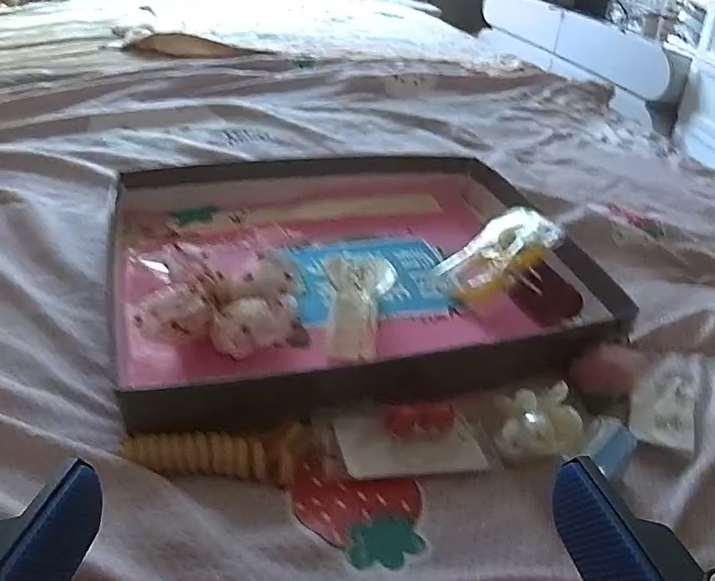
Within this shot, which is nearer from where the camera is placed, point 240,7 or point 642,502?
point 642,502

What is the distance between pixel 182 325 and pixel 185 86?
49.2cm

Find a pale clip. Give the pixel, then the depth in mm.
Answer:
(357, 289), 299 mm

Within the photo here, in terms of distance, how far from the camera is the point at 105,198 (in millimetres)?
419

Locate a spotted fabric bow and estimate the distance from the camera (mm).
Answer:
(234, 303), 291 mm

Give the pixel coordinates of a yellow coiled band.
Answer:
(207,453)

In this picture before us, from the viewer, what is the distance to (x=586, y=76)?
5.673 ft

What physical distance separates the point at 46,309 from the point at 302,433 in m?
0.171

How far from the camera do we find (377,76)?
0.729 metres

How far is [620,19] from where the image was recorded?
1819mm

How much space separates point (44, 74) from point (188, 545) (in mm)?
708

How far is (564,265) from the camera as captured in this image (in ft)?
1.257

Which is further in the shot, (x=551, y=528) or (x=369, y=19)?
(x=369, y=19)

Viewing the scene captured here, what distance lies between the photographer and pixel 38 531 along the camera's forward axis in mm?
72

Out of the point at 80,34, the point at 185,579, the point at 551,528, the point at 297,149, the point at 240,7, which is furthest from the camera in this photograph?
the point at 240,7

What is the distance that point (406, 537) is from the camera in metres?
0.214

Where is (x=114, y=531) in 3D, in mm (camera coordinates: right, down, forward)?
(-93, 93, 187)

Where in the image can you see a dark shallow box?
(362, 385)

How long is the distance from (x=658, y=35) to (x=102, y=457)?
7.034 ft

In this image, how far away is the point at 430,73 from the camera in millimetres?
772

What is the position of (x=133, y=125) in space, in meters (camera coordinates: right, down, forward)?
(-0.238, -0.180, 0.550)
